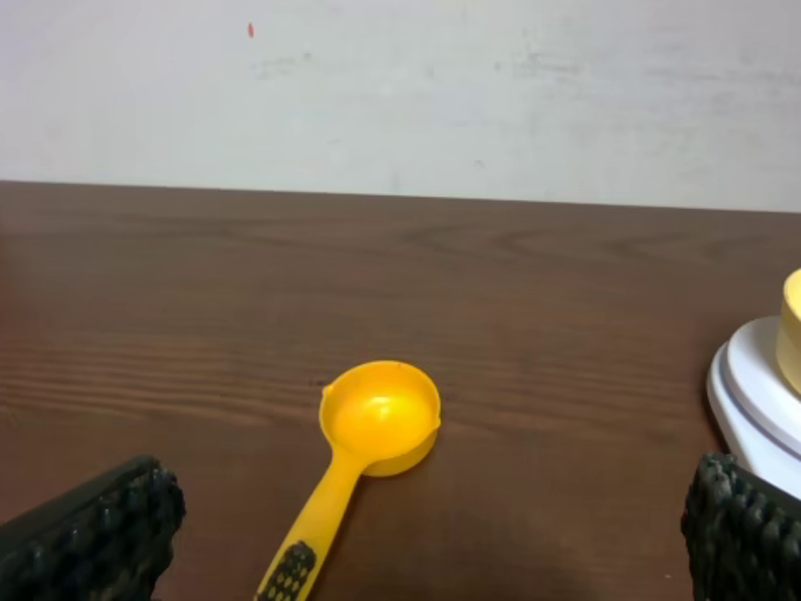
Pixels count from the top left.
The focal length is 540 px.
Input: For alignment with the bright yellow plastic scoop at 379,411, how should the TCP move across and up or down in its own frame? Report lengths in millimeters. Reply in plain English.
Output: Go 32 millimeters left and 120 millimeters down.
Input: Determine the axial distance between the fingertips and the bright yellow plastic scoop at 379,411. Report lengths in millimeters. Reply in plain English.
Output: Approximately 178 millimeters.
